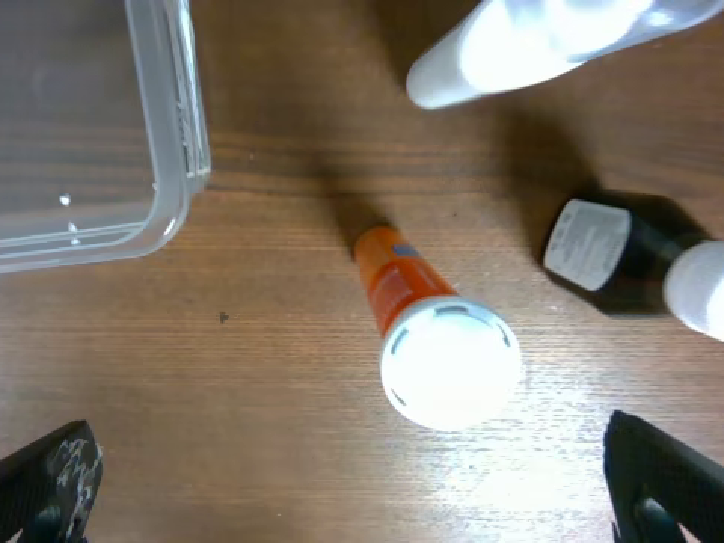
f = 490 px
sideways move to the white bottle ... right 53 millimetres
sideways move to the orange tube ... right 21 millimetres
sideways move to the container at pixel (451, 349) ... right 28 millimetres
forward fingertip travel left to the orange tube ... 65 millimetres
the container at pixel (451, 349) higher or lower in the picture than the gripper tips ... higher
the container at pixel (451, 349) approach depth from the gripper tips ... 27 millimetres
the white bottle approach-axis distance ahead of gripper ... 79 millimetres
